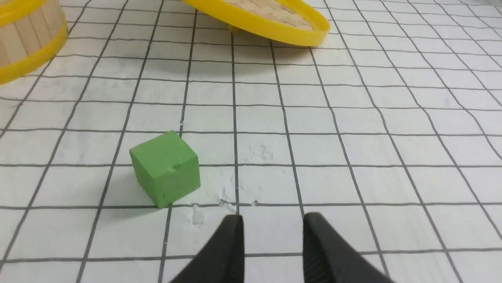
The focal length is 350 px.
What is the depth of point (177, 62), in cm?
36.9
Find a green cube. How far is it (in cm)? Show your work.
Pixel: (165, 168)
Opposite edges: (149, 139), (184, 196)
Apparent span = √((184 - 149)² + (196 - 139)²) = 67 px
Physical span ≈ 4.4 cm
Depth = focal length · physical span / apparent span = 350 · 4.4 / 67 = 23.0 cm
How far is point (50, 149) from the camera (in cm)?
27.1
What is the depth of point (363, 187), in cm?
26.3
